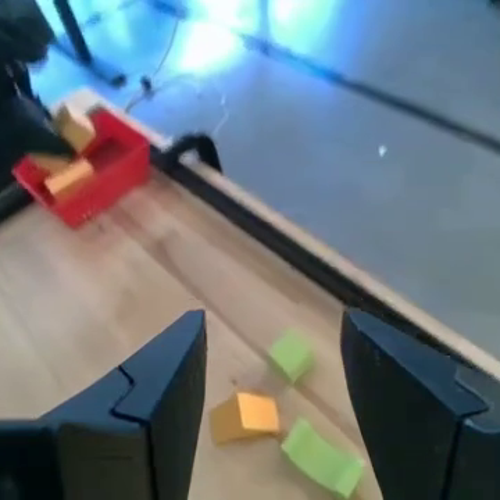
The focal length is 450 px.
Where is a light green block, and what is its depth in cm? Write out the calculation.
Location: (290, 353)
Edge pixels: (279, 340), (306, 370)
Size in the image = sqrt((306 - 279)^2 + (370 - 340)^2) = 40 px
Real size ≈ 3.6 cm
Depth = focal length * real size / size in the image = 450 * 3.6 / 40 = 40.5 cm
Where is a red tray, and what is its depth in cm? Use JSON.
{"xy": [121, 174], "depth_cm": 57.0}
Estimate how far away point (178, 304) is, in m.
0.480
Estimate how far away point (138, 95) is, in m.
2.301
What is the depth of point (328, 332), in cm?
43.8
